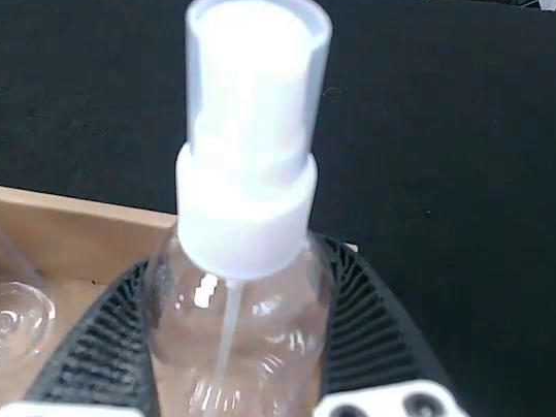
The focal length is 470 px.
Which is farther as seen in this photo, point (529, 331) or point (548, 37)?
point (548, 37)

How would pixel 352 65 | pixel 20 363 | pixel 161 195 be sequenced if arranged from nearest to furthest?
pixel 20 363, pixel 161 195, pixel 352 65

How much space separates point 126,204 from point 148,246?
0.07 m

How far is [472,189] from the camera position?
0.24 metres

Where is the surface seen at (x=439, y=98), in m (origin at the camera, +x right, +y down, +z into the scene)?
(0.098, -0.067, 0.287)

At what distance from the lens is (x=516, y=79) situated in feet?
0.98

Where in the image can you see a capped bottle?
(237, 367)

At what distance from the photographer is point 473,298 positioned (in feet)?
0.67

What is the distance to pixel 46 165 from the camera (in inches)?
9.92

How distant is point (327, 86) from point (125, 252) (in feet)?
0.57

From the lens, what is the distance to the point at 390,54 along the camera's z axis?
1.035 ft

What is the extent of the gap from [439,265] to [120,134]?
0.607 feet

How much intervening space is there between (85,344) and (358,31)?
300 millimetres

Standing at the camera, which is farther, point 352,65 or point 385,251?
point 352,65

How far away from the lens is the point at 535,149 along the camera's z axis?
26.2cm

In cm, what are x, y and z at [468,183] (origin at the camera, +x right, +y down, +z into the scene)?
(9.9, -1.3, 24.6)

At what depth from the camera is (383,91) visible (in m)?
0.29

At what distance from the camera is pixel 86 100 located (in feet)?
0.93
